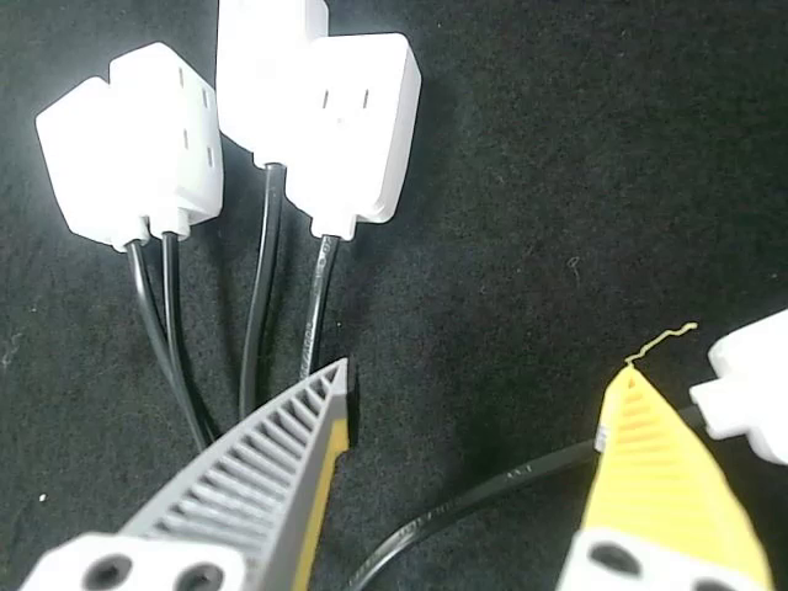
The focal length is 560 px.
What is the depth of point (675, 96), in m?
0.146
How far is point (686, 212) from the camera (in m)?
0.140
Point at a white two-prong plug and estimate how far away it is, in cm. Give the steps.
Pixel: (132, 148)
Opposite edges: (112, 61), (159, 236)
Span in pixels = sqrt((159 - 112)^2 + (236 - 61)^2) = 181 px
Actual span ≈ 5.7 cm
Depth = focal length * actual span / span in pixels = 560 * 5.7 / 181 = 17.6 cm
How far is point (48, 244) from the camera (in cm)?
20.8
